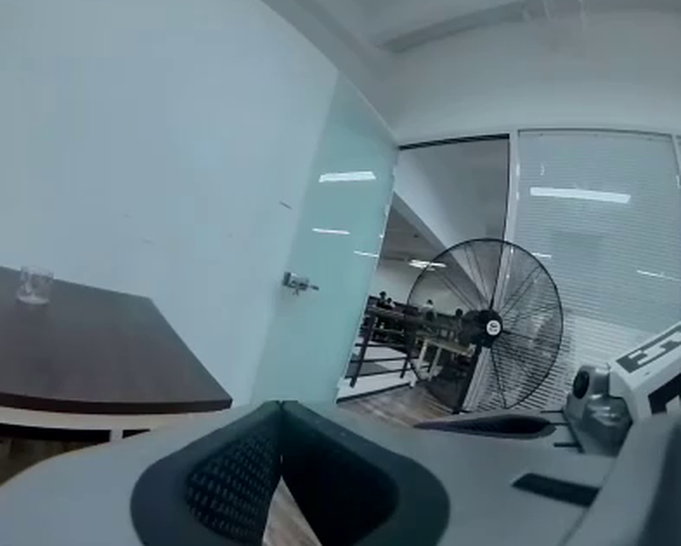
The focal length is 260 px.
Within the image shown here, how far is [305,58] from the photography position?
57.93 inches

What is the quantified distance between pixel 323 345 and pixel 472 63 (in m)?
2.874

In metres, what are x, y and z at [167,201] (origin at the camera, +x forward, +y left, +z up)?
(1.005, 0.777, 0.336)

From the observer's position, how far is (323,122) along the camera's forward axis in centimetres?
165.6

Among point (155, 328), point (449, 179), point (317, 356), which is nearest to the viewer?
point (155, 328)

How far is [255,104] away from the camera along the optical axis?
49.86 inches

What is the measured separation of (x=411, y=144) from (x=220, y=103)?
175.4cm

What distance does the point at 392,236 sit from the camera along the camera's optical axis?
327.9 cm

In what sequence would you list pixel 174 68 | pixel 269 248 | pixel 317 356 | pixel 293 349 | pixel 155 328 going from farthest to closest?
pixel 317 356 > pixel 293 349 > pixel 269 248 > pixel 174 68 > pixel 155 328

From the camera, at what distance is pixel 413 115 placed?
92.09 inches

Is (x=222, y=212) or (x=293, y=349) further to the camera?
(x=293, y=349)

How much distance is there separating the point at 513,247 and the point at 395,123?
178.8 centimetres

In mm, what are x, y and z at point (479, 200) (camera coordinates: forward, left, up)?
(2064, -1139, 582)

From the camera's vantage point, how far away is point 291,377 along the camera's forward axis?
1.739 metres

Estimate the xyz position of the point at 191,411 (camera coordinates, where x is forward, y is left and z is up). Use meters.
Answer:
(0.391, 0.261, -0.257)

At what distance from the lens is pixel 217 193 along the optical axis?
46.92 inches

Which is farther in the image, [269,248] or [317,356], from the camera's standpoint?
[317,356]

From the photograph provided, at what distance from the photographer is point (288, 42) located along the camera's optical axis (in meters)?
1.351

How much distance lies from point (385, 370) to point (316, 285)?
256.3cm

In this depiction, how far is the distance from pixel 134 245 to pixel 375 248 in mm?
1798

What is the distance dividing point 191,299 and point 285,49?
5.338 ft

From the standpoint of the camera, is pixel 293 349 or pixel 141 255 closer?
pixel 141 255

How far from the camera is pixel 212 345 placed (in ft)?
4.208
